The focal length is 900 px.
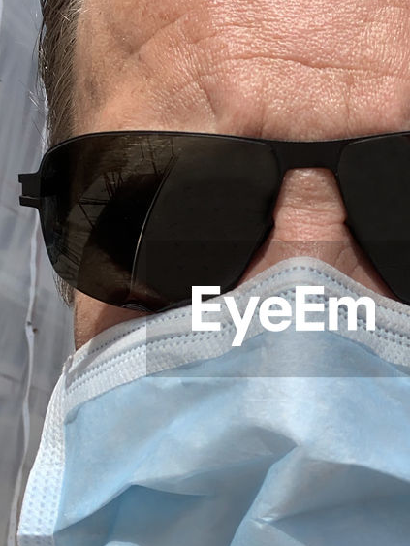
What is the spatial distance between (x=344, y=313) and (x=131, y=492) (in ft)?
1.04

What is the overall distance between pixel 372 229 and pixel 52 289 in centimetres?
304

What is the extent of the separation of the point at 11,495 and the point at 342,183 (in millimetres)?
2828

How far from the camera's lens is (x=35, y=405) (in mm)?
3776

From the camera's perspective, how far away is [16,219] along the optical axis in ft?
11.9

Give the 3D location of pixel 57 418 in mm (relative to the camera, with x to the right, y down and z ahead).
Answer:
(-187, 187, 1168)

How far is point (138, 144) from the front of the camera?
1.15 meters

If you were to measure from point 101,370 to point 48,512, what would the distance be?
18cm

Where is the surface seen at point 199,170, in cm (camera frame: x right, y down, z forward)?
(-1, -12, 109)

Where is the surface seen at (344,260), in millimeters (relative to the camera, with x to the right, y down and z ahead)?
(162, -14, 1034)

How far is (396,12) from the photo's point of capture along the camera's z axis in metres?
1.11

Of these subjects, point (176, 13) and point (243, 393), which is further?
point (176, 13)

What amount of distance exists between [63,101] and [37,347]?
7.99 ft

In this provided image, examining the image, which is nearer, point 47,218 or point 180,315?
point 180,315

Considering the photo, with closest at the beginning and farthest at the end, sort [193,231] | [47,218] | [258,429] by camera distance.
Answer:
[258,429], [193,231], [47,218]

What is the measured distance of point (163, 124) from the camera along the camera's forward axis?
45.5 inches

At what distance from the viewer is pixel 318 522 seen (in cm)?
88

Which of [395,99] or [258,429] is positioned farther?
[395,99]

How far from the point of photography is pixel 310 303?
97cm

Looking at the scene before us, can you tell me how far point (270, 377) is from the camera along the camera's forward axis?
0.93 meters

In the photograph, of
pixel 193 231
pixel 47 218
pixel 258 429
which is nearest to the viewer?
pixel 258 429

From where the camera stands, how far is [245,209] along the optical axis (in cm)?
106

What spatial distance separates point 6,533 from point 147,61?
2.73 meters
